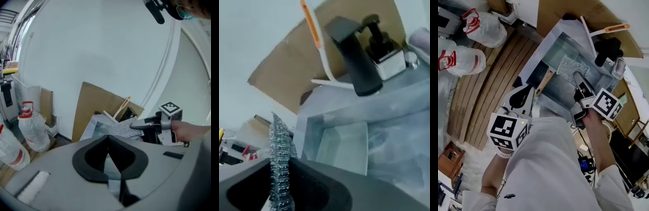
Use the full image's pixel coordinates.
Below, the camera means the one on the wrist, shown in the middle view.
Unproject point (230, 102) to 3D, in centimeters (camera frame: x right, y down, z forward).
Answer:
(-69.3, -2.8, 61.3)

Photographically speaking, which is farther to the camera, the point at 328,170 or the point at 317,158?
the point at 317,158

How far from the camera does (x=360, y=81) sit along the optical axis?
0.567ft

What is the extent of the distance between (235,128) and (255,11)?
160.5 cm

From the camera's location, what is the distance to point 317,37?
0.25m

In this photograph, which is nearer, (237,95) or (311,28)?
(311,28)

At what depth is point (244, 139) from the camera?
2.624ft

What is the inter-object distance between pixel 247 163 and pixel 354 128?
0.35 meters

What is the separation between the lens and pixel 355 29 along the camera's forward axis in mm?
142

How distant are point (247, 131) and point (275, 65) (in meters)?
0.82

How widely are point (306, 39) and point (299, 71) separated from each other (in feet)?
0.41

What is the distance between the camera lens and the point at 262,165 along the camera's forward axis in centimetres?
7.1

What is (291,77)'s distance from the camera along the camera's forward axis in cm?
41.2

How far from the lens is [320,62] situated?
35.3 cm

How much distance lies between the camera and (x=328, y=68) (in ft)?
0.96

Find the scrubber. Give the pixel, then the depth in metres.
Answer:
[281, 163], 0.082 metres

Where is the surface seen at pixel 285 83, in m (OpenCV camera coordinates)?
(-0.159, -0.096, 0.440)
